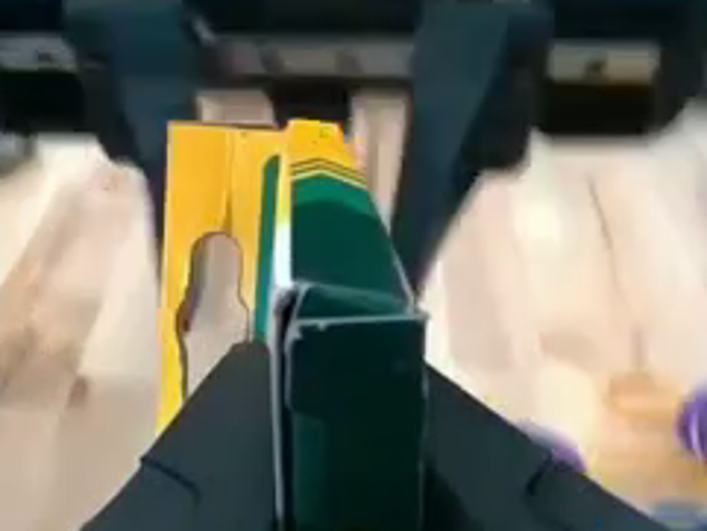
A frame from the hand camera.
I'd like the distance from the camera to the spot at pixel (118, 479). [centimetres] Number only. 39.3
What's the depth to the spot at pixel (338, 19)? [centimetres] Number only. 23.5
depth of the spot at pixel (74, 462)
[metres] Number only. 0.399
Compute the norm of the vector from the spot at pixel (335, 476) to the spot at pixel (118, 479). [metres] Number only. 0.345
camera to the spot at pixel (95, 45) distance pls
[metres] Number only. 0.216
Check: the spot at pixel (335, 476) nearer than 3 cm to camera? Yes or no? no
